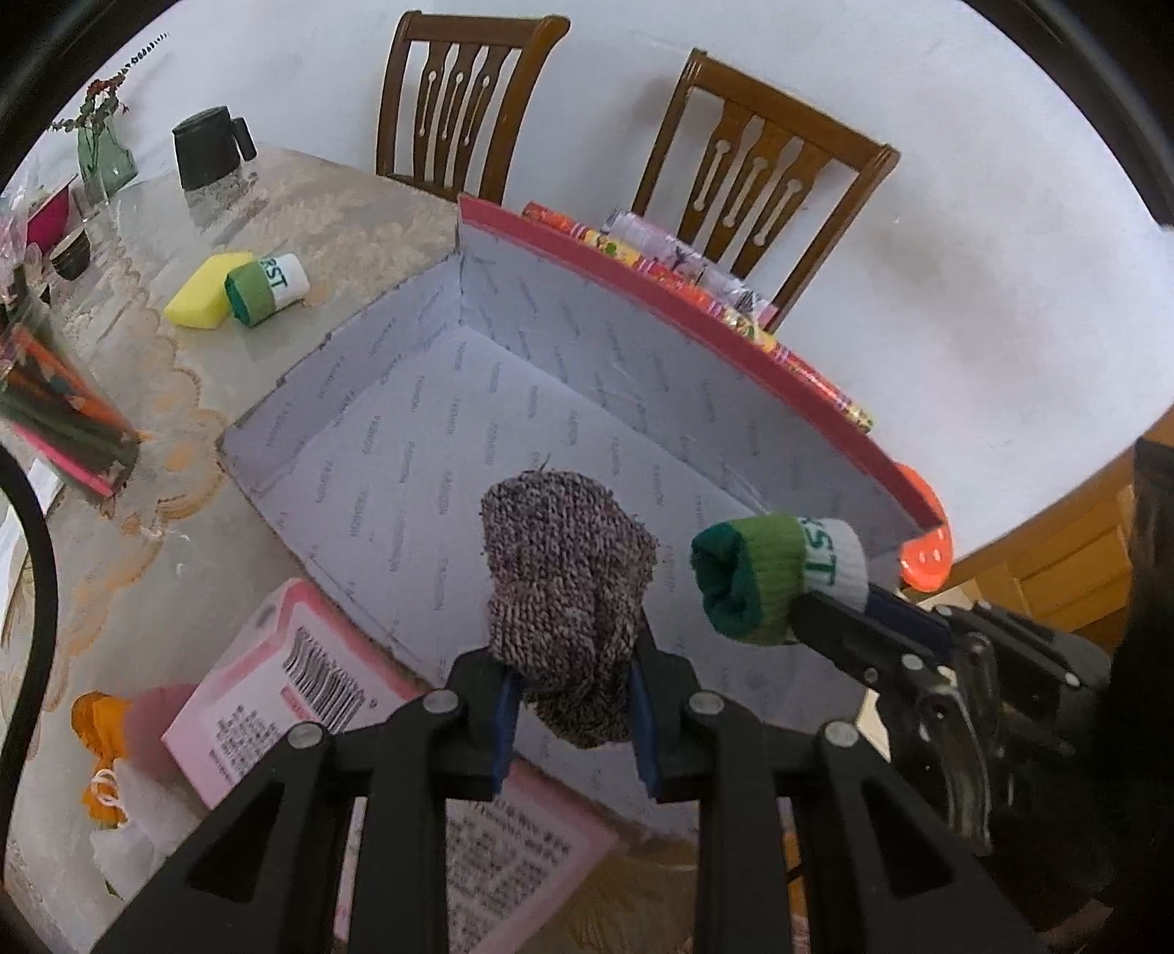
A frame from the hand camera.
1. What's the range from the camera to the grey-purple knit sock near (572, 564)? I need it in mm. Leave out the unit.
105
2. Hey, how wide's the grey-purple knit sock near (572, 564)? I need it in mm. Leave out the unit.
36
